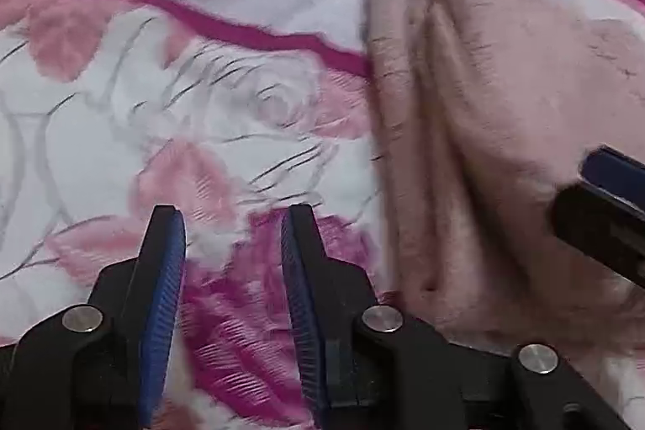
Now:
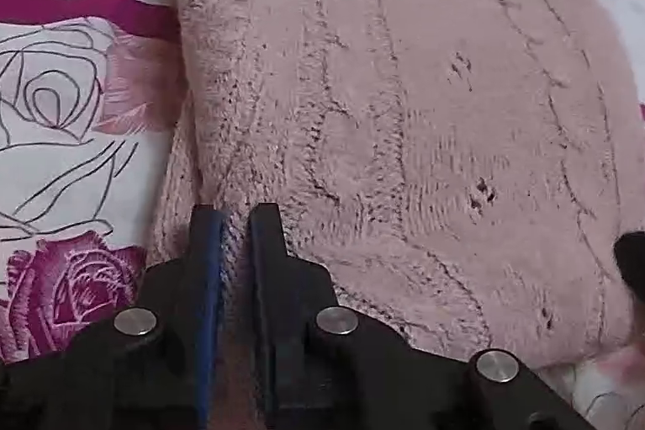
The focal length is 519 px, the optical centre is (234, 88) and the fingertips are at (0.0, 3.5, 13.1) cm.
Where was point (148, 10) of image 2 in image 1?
[342, 52]
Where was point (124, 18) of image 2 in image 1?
[324, 55]
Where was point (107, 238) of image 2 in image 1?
[316, 208]
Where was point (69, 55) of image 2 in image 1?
[288, 77]
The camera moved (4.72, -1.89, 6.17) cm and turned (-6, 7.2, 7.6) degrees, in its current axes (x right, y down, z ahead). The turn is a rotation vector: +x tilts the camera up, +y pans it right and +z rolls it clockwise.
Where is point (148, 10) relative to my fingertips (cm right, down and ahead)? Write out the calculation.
Same point in image 1: (342, 52)
Lens distortion: small
Without the rotation = (342, 52) rotated by (6, -7.2, -7.6) degrees = (267, -12)
Shift in x = 267 - 148 = 119 px
Pixels from centre = 267 - 234 = 33 px
Depth = (focal length × move right - pixels from centre × move ahead) / shift = (519 × 4.72 - 33 × 6.17) / 119 = (2449.68 - 203.61) / 119 = 2246.07 / 119 = 18.9 cm
Right of the camera = (x - centre x) × depth / focal length = (148 - 234) × 18.9 / 519 = -3.1 cm
Down from the camera = (y - centre y) × depth / focal length = (10 - 88) × 18.9 / 519 = -2.8 cm
From the fingertips = (right, down, depth) - fingertips = (-3.1, -2.8, 18.9) - (0.0, 3.5, 13.1) = (-3.1, -6.3, 5.8) cm
Between the fingers? no
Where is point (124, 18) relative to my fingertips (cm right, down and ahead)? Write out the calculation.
Same point in image 1: (324, 55)
Lens distortion: small
Without the rotation = (324, 55) rotated by (6, -7.2, -7.6) degrees = (250, -7)
Shift in x = 250 - 124 = 126 px
Pixels from centre = 250 - 234 = 16 px
Depth = (focal length × move right - pixels from centre × move ahead) / shift = (519 × 4.72 - 16 × 6.17) / 126 = (2449.68 - 98.72) / 126 = 2350.96 / 126 = 18.7 cm
Right of the camera = (x - centre x) × depth / focal length = (124 - 234) × 18.7 / 519 = -4.0 cm
Down from the camera = (y - centre y) × depth / focal length = (18 - 88) × 18.7 / 519 = -2.5 cm
From the fingertips = (right, down, depth) - fingertips = (-4.0, -2.5, 18.7) - (0.0, 3.5, 13.1) = (-4.0, -6.0, 5.6) cm
Between the fingers? no
